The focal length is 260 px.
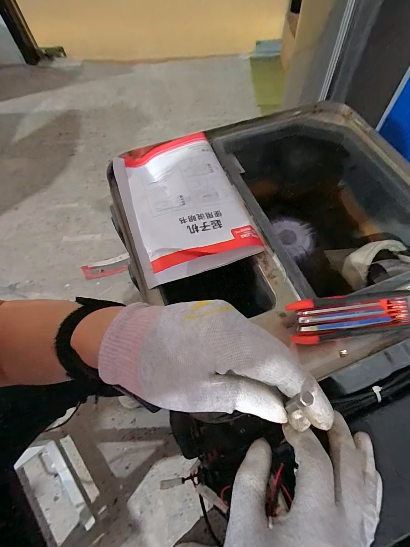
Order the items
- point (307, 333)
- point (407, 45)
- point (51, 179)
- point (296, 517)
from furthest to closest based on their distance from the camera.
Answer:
point (51, 179)
point (407, 45)
point (307, 333)
point (296, 517)

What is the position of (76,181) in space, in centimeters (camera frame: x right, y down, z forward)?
(-57.1, -40.8, 126.2)

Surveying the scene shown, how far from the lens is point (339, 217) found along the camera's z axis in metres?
0.493

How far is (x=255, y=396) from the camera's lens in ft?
0.502

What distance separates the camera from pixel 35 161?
4.440 ft

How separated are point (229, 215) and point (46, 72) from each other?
212.5 centimetres

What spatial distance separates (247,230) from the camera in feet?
0.983

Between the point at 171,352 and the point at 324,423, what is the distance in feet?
0.305

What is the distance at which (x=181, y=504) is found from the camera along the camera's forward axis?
64.8 cm

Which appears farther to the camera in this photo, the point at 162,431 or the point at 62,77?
the point at 62,77

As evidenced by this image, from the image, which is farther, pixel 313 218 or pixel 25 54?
pixel 25 54

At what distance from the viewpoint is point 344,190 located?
1.542ft

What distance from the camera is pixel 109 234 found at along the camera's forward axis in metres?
1.103

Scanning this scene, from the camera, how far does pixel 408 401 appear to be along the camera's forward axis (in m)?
0.213

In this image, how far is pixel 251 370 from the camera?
5.39 inches

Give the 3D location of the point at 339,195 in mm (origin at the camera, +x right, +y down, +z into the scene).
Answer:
(247, -141, 478)

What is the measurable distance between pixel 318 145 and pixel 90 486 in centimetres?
95.2

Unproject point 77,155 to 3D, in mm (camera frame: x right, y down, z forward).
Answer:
(-585, -542, 1310)

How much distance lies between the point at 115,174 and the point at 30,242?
94.9 centimetres

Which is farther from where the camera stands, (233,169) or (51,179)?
(51,179)

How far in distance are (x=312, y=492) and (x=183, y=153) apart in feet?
1.244

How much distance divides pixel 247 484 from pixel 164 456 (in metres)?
0.659

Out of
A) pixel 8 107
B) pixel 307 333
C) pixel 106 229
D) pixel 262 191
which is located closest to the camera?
pixel 307 333
